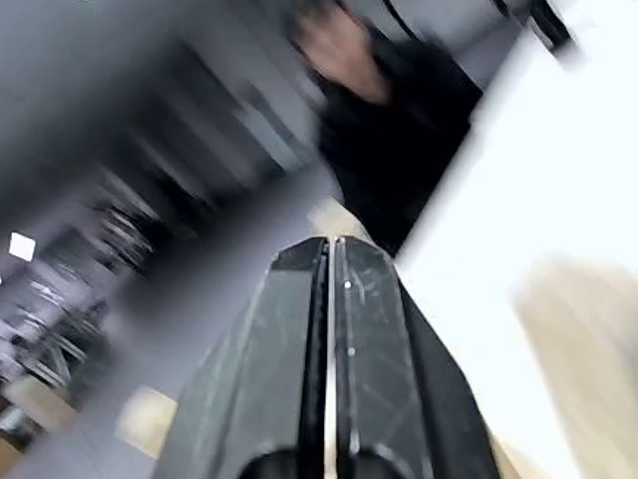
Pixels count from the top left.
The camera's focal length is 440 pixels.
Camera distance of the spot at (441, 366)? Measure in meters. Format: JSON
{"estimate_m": 0.062}
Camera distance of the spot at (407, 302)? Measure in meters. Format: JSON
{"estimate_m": 0.067}
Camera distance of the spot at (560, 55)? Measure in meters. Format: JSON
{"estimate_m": 0.815}
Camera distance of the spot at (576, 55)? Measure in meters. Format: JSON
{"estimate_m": 0.798}
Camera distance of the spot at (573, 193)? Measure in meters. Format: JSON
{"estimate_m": 0.522}
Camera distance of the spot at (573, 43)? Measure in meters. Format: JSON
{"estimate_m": 0.850}
